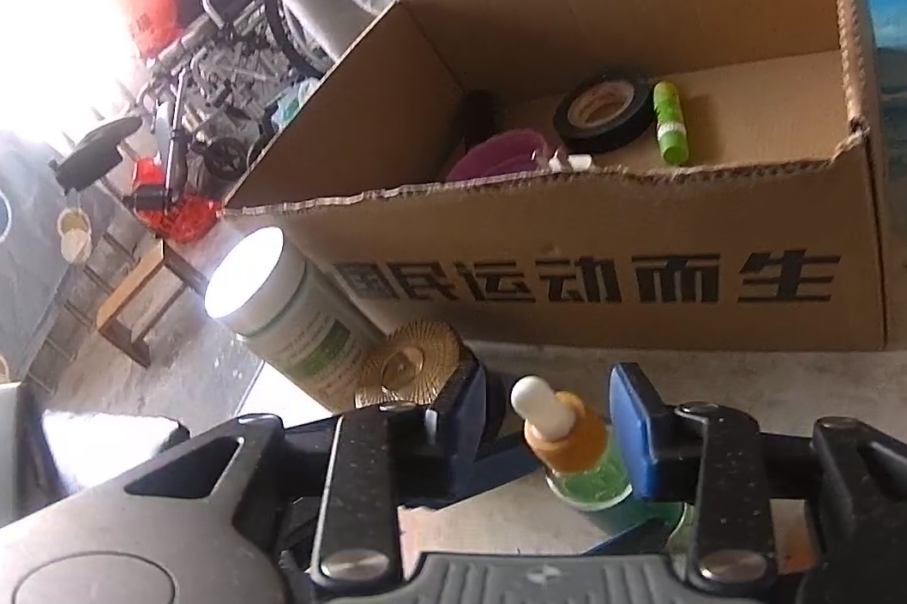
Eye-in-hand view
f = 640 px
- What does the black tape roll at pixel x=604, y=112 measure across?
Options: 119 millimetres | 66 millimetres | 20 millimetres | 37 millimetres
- 66 millimetres
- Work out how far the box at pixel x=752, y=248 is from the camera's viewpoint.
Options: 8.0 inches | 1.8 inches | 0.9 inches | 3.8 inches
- 8.0 inches
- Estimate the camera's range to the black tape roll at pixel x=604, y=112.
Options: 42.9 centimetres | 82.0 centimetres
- 42.9 centimetres
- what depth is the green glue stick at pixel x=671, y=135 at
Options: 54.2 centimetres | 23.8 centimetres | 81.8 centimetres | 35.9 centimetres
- 35.9 centimetres
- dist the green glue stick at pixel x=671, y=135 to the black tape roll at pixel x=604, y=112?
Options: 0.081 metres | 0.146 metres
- 0.081 metres
